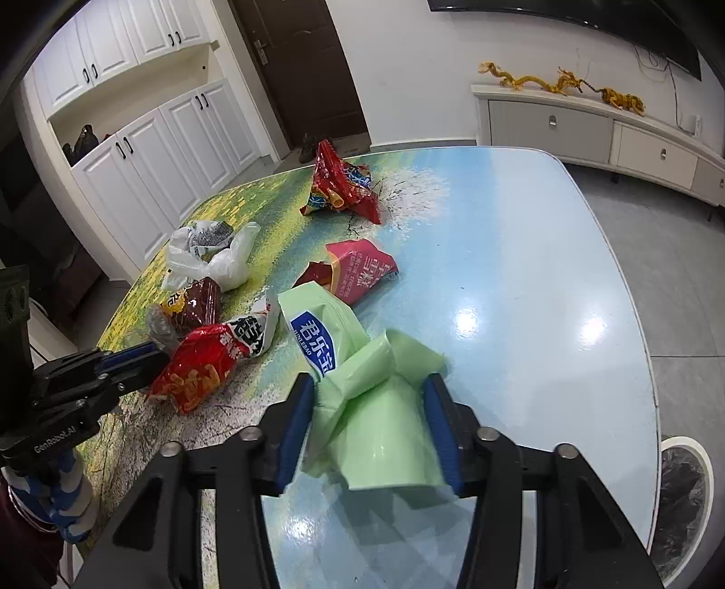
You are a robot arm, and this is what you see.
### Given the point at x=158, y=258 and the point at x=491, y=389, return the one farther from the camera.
The point at x=158, y=258

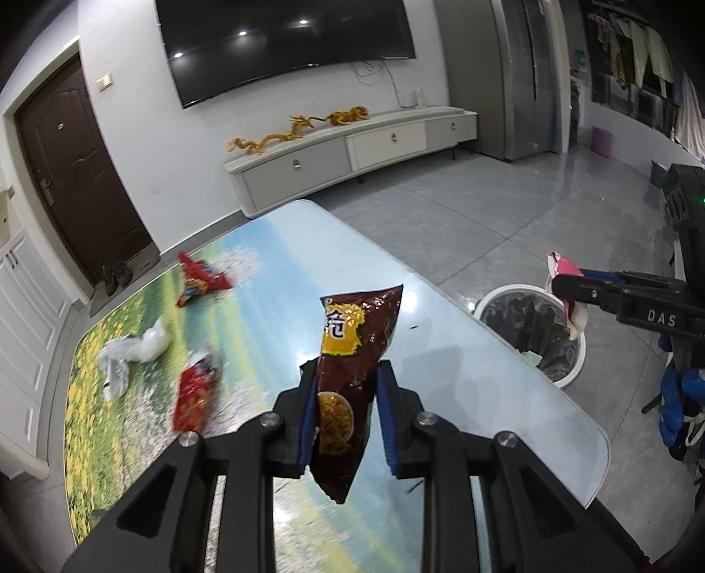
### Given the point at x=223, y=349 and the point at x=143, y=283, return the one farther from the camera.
The point at x=143, y=283

